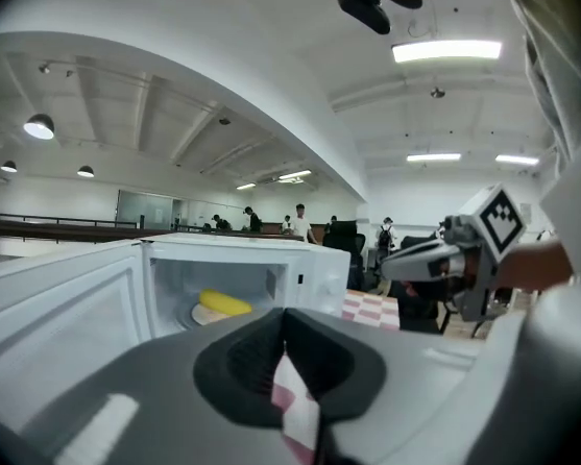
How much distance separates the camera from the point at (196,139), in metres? 3.281 metres
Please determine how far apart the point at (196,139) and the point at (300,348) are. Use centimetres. 470.9 centimetres
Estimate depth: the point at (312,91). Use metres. 2.007 metres
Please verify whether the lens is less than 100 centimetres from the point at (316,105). no
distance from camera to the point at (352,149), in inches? 133.0 inches
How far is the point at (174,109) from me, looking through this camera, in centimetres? 228.3 centimetres
